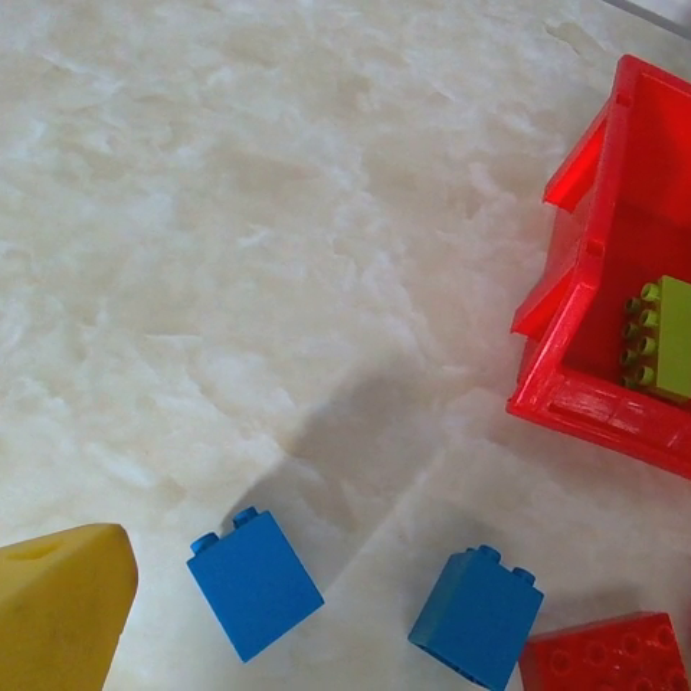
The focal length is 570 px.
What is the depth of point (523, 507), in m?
0.259
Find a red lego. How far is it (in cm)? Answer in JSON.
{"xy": [626, 654], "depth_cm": 22.3}
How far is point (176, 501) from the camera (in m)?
0.225
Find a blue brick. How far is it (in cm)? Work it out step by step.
Location: (258, 589)
Opposite edges: (226, 536), (284, 632)
Span in the image = √((284 - 226)² + (632 - 536)²) = 112 px
True span ≈ 3.8 cm
Depth = focal length × true span / span in the image = 570 × 3.8 / 112 = 19.3 cm
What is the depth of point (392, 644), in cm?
22.4
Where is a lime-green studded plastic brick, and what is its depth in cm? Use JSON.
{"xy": [658, 356], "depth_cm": 26.9}
